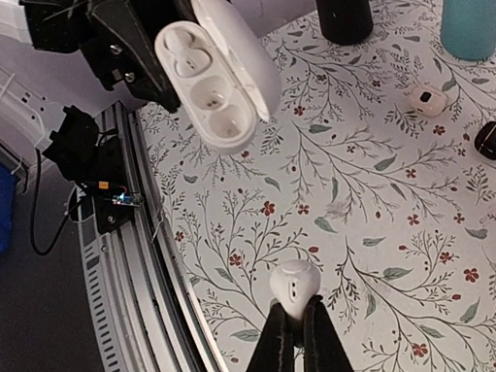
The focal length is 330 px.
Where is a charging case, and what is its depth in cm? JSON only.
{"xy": [225, 79], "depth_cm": 13.0}
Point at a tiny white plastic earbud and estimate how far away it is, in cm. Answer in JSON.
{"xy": [296, 279], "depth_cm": 9.0}
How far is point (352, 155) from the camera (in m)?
0.428
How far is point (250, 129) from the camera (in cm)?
12.8
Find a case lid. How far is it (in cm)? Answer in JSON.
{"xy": [257, 74], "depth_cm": 11.7}
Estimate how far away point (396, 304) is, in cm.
30.5
